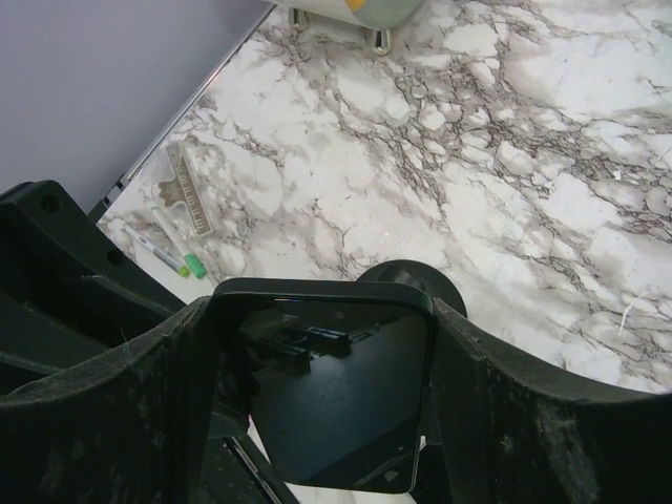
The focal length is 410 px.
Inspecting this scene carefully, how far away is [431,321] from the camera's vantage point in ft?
0.39

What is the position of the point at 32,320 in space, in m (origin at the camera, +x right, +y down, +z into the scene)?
(-0.106, 0.023, 0.140)

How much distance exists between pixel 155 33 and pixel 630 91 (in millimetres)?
533

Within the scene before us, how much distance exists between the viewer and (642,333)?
0.31 m

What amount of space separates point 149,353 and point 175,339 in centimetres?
1.0

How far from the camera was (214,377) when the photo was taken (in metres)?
0.13

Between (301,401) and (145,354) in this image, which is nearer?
(145,354)

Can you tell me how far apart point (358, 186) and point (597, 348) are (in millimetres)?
257

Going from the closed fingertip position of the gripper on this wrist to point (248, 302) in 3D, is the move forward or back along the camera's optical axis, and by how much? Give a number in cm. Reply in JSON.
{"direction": "back", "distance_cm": 2.5}

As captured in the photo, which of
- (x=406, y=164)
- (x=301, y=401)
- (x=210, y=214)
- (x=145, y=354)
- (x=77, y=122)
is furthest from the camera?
(x=77, y=122)

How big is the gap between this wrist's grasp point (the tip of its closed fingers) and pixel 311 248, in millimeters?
282

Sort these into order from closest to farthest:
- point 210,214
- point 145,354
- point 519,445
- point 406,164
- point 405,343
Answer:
point 519,445 < point 145,354 < point 405,343 < point 406,164 < point 210,214

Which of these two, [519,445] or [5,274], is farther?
[5,274]

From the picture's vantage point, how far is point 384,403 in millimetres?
140

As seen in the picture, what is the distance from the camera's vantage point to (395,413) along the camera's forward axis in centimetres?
14.2

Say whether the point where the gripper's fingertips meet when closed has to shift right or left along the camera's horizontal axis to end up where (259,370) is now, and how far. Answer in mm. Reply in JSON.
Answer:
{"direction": "left", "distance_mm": 21}

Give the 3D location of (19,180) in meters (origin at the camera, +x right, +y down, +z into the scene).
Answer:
(-0.408, -0.096, 0.518)

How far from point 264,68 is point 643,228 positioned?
44.7 cm

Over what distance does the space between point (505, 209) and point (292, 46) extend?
0.34m

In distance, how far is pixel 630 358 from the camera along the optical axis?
1.013ft

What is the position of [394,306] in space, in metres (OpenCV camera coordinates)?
(0.016, 0.015, 0.117)

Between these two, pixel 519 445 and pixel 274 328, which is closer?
pixel 519 445

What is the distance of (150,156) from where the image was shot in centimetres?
54.5

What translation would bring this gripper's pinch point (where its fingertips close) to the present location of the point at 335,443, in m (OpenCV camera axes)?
(0.004, 0.052, 0.007)

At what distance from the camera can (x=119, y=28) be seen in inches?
19.22

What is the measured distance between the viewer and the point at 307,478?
0.17 metres

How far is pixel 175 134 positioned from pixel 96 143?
0.11 m
